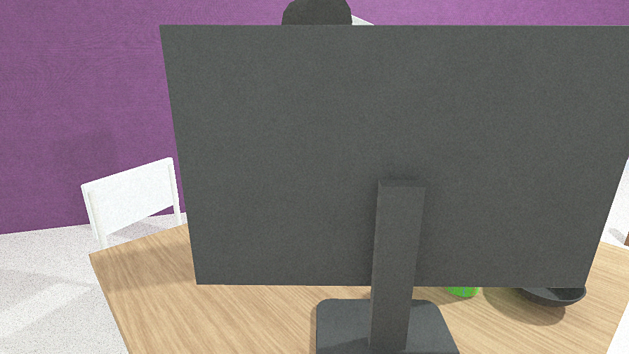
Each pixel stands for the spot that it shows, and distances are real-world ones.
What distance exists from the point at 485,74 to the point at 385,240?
9.43 inches

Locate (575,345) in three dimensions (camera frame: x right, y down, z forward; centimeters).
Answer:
(41.6, 26.9, 54.4)

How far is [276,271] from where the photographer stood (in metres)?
0.508

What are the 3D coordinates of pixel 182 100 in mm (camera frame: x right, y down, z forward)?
(-163, -94, 421)

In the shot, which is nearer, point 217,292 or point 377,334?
point 377,334

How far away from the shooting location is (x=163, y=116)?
2.689 m

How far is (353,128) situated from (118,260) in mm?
638

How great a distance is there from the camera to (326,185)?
45.8 centimetres

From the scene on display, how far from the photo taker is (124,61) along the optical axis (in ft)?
8.163

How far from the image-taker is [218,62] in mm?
405

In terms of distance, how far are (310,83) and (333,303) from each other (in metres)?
0.401

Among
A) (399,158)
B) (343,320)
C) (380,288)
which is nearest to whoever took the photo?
(399,158)

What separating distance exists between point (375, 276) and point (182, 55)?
0.379 meters

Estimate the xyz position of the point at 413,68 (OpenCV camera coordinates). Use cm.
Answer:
(11.8, -12.9, 40.5)

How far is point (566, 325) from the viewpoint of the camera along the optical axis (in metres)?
0.584

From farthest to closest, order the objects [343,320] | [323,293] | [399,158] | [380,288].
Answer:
[323,293], [343,320], [380,288], [399,158]

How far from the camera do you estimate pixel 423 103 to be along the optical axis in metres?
0.419

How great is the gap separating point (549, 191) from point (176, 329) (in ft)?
1.995

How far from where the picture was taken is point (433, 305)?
2.020 ft

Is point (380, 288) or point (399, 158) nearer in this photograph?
point (399, 158)

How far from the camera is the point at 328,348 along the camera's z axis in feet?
1.729

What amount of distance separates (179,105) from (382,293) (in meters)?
0.372

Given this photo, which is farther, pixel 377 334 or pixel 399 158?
pixel 377 334
